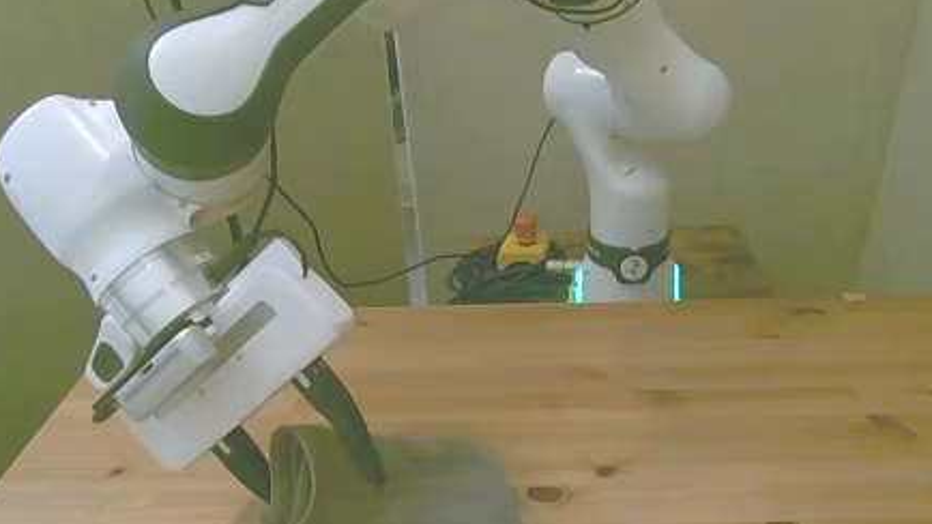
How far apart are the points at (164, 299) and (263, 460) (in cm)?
14.8
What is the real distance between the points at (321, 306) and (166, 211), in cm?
13.6
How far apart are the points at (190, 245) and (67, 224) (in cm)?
7.7
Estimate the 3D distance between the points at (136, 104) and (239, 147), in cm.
6.3
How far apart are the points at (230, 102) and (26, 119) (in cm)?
15.6
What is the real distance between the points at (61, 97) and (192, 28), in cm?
12.9
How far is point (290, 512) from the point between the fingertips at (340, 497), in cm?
4.1
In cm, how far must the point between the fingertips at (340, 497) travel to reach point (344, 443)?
5.3
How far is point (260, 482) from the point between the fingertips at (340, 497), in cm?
6.1
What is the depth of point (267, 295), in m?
0.57
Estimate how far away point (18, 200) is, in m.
0.57
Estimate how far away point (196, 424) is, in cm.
62.5
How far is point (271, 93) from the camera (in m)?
0.54
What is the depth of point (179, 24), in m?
0.52
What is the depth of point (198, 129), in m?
0.52
